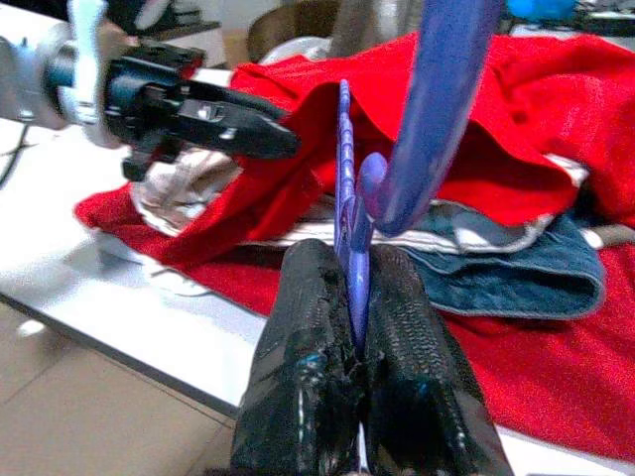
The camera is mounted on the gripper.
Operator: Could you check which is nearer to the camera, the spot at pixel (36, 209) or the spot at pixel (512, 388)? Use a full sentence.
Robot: From the camera's viewpoint, the closer of the spot at pixel (36, 209) and the spot at pixel (512, 388) is the spot at pixel (512, 388).
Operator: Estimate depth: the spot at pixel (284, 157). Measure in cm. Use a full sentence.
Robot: Looking through the camera, the spot at pixel (284, 157) is about 22.5 centimeters away.
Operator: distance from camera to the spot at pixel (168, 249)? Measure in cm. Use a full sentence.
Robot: From where the picture was taken, the spot at pixel (168, 249) is about 26.1 centimeters away.
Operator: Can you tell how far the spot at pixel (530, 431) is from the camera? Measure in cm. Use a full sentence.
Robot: From the lens, the spot at pixel (530, 431) is about 19.9 centimeters away.
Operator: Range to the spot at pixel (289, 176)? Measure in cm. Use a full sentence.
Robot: Looking through the camera, the spot at pixel (289, 176) is about 25.3 centimeters away.
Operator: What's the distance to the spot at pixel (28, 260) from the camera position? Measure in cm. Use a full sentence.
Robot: The range from the camera to the spot at pixel (28, 260) is 35.2 centimeters.
